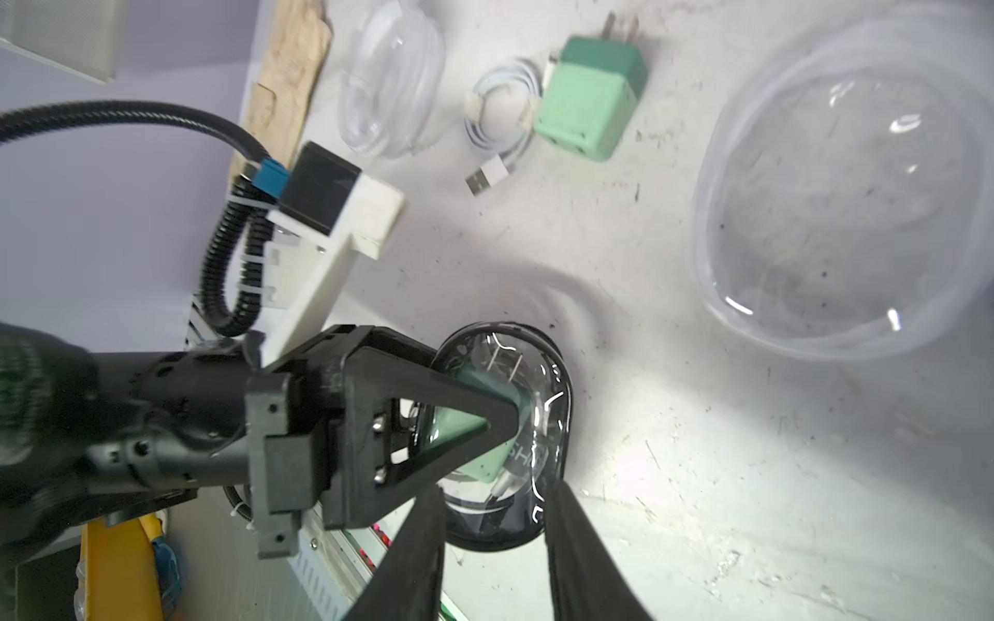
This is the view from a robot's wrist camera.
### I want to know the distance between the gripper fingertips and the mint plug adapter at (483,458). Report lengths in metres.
0.080 meters

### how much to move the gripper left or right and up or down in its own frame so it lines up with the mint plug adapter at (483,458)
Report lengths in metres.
0.005 meters to the left; 0.053 meters down

